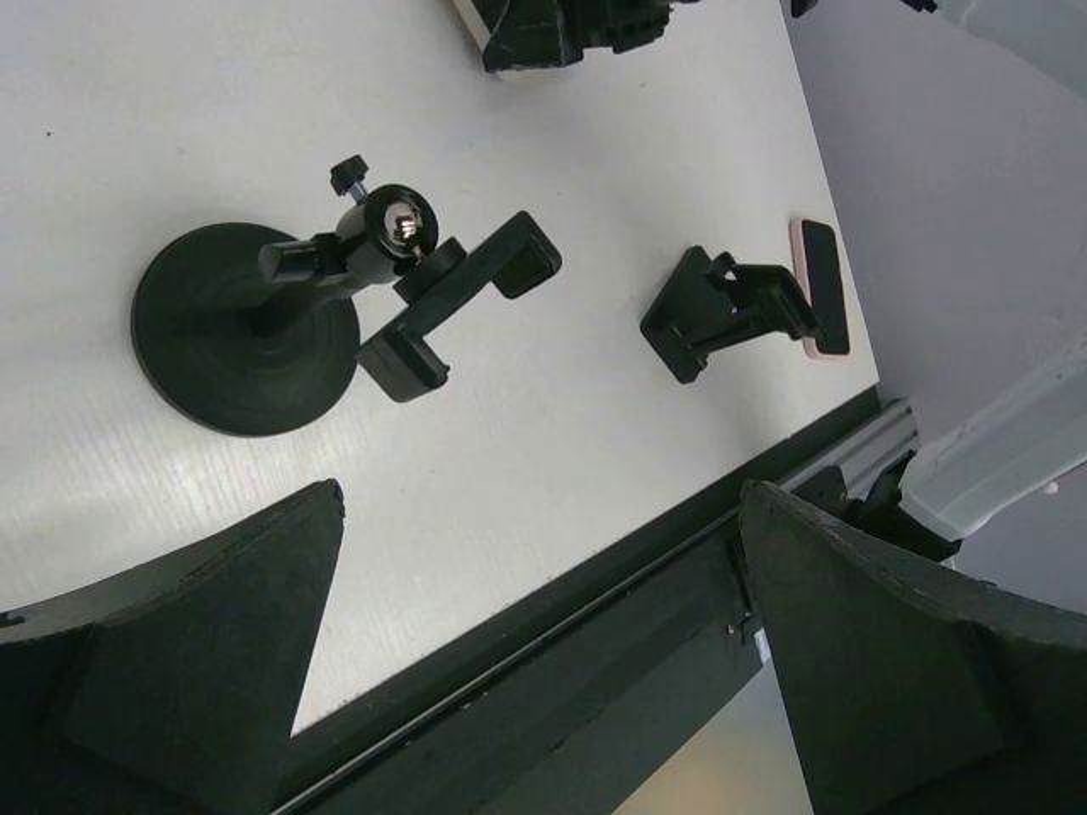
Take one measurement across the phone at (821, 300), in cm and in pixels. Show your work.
Actual size: about 14.8 cm
Endpoints: (812, 221), (828, 357)
Size in the image = sqrt((828 - 812)^2 + (357 - 221)^2) = 137 px
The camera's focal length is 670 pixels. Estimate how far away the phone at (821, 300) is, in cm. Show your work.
Distance from the camera = focal length * actual size / size in the image = 670 * 14.8 / 137 = 72.4 cm
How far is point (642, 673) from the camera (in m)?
0.491
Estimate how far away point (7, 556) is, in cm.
27.9
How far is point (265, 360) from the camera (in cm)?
33.9
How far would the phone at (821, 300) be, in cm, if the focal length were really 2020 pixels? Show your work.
Distance from the camera = focal length * actual size / size in the image = 2020 * 14.8 / 137 = 218.2 cm
